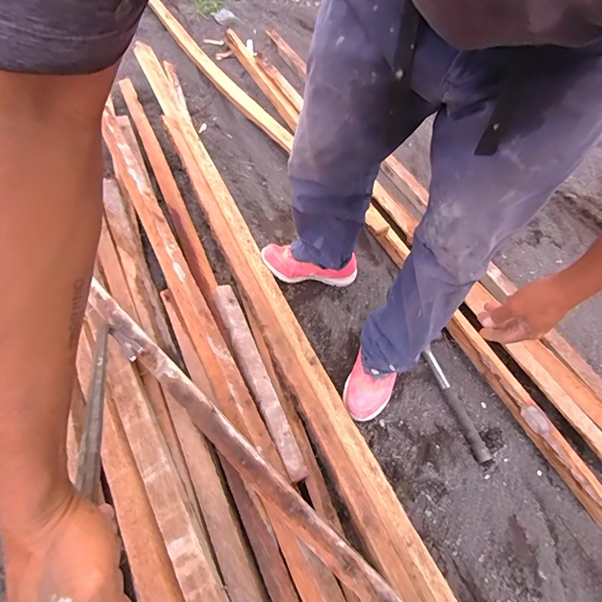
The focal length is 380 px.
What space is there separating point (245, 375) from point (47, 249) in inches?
25.62

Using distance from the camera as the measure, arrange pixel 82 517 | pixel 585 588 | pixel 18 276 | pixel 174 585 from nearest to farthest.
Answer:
pixel 18 276, pixel 82 517, pixel 174 585, pixel 585 588

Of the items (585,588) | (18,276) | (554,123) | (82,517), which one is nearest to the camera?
(18,276)

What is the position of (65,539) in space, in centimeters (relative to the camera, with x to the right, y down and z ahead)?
(-15.5, 15.7, 25.0)

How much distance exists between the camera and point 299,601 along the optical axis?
2.123 feet

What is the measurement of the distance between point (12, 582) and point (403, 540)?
2.187ft

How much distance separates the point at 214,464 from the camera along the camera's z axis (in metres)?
0.757

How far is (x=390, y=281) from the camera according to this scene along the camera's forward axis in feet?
3.535

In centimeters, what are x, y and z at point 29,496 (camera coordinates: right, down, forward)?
(-17.4, 12.5, 24.3)

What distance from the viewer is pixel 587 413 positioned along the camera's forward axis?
840 millimetres

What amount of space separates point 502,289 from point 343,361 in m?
0.482

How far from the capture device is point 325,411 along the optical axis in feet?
2.723

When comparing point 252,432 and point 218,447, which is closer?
point 218,447

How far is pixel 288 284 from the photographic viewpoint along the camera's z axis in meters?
1.059

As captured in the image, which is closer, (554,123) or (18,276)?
(18,276)

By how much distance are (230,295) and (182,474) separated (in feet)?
1.370

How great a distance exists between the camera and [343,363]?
96.8 centimetres

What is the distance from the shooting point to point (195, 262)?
105.5cm

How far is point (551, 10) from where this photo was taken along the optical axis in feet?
0.800

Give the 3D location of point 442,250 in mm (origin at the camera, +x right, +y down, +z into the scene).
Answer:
(214, -77, 575)

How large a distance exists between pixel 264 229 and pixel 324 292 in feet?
0.947

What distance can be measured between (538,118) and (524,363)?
0.675 m

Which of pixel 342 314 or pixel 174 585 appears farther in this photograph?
pixel 342 314
